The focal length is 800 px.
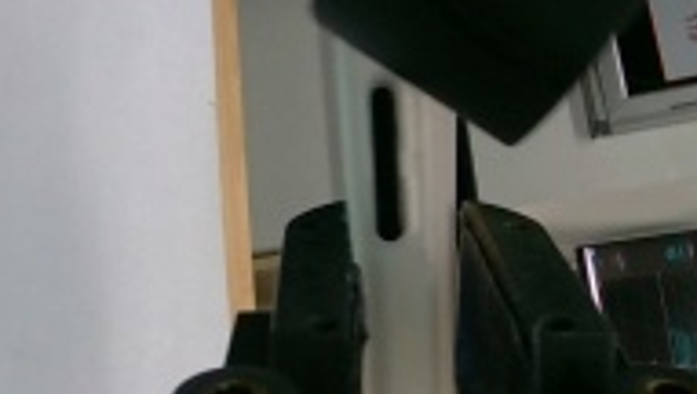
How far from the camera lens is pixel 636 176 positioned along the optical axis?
4.560 feet

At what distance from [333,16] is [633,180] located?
1409mm

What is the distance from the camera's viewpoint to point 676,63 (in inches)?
55.67

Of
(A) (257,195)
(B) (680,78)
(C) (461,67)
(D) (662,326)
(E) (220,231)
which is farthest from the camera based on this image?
(D) (662,326)

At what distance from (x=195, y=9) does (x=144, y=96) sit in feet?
0.34

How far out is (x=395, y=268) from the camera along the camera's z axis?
0.266 feet

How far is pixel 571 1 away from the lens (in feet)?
0.21

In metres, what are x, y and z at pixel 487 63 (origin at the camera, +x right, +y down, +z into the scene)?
(0.012, -0.011, 0.068)

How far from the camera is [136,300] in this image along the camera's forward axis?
359 millimetres

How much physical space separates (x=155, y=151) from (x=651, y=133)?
117.9 cm

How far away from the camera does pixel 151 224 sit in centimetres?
38.4

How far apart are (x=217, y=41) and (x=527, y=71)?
52.5cm

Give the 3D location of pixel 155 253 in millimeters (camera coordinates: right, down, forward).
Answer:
(-94, 28, 385)

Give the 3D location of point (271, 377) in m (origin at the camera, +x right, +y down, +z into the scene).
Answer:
(-0.007, 0.016, 0.071)

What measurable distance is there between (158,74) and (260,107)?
3.930 ft

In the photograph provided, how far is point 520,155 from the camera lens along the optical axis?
1442 millimetres

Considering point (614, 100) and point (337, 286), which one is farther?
point (614, 100)

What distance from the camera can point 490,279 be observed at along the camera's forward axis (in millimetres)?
86

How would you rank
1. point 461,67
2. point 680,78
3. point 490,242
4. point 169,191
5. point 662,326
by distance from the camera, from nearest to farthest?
point 461,67
point 490,242
point 169,191
point 680,78
point 662,326

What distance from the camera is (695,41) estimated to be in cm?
141.4

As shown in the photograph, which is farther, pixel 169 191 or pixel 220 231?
pixel 220 231

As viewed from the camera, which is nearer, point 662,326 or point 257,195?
point 257,195
